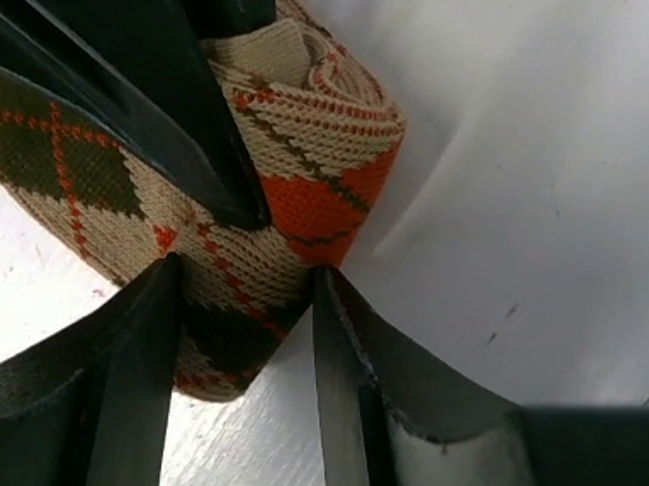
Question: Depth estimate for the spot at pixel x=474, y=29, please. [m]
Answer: roughly 0.153 m

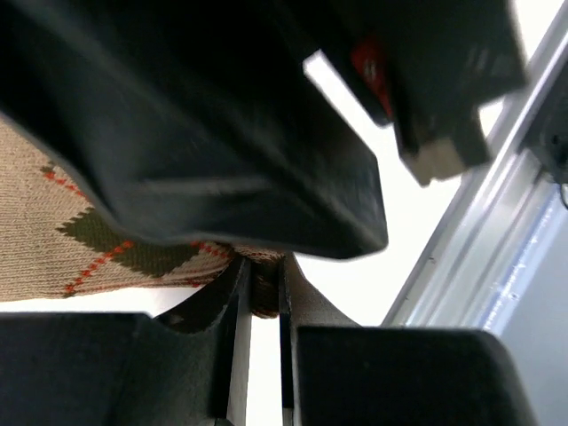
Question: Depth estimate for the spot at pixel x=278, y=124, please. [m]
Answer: roughly 0.043 m

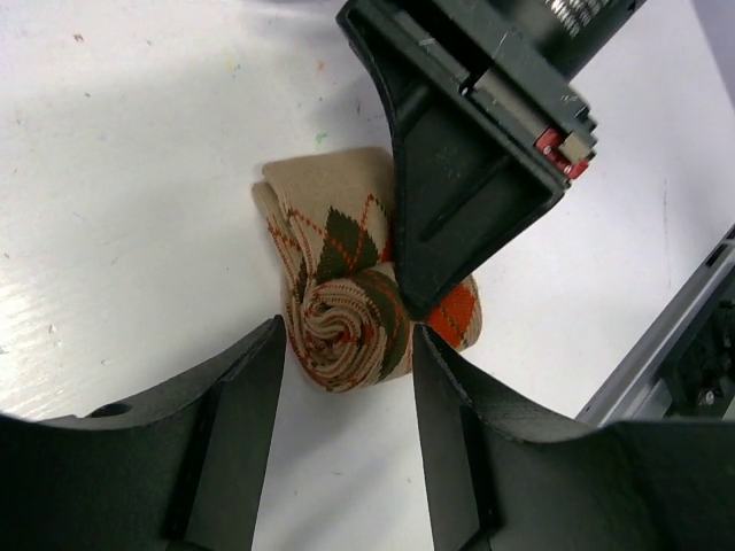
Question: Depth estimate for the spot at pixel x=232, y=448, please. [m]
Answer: roughly 0.092 m

